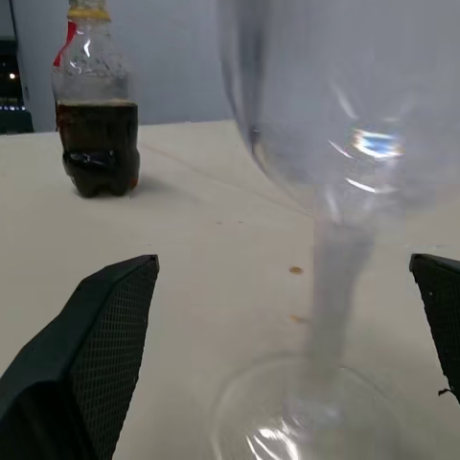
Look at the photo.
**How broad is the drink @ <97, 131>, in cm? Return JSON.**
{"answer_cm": 5.8}

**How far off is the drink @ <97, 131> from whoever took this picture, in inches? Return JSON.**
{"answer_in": 12.1}

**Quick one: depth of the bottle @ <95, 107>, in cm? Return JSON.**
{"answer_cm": 30.0}

